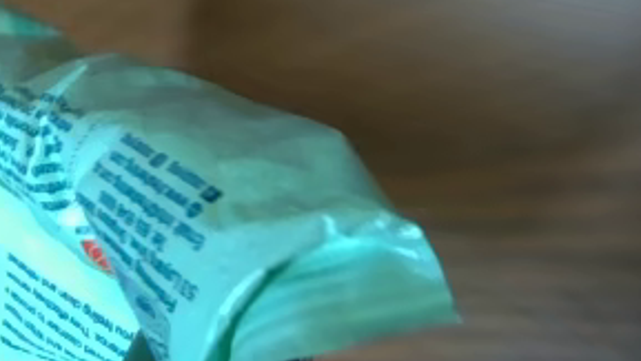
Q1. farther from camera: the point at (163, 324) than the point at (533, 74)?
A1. no

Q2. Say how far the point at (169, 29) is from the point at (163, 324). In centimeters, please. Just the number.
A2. 16.0

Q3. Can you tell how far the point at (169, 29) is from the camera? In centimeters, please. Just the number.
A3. 21.8

